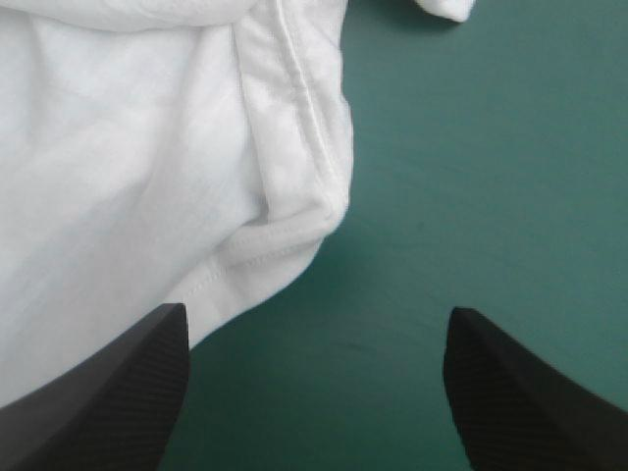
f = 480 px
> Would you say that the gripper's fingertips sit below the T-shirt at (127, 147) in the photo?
yes
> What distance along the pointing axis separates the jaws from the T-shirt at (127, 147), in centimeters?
6.4
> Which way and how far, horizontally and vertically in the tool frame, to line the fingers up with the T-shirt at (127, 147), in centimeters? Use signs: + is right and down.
-6.6, -3.4
